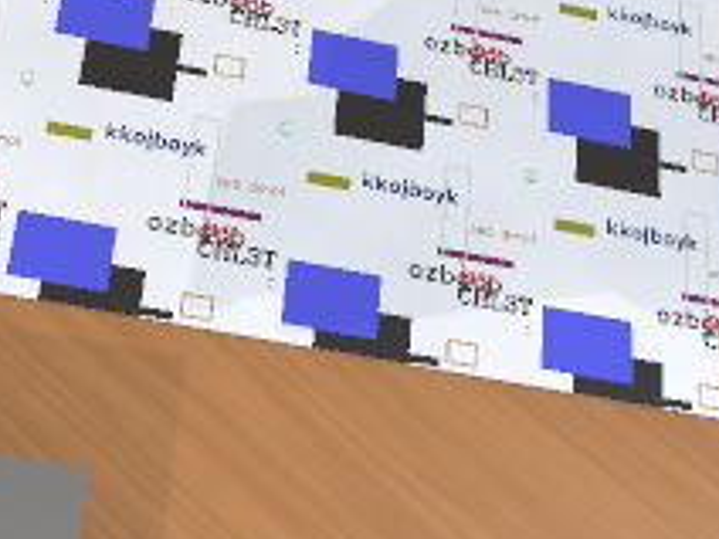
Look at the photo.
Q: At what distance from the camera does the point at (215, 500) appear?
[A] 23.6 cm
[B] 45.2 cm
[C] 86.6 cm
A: A
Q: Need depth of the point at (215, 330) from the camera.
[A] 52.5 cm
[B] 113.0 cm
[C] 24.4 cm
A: C
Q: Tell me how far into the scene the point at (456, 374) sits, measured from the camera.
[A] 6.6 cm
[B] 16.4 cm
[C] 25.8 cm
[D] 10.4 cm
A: C
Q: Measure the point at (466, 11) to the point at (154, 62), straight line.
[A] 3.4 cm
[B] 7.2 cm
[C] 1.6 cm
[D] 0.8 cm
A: B
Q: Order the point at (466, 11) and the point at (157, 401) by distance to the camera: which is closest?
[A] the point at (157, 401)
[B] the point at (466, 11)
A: A
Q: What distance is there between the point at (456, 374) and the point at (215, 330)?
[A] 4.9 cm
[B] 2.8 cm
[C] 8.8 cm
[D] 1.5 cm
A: A
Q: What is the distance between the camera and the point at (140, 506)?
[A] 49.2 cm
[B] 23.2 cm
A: B
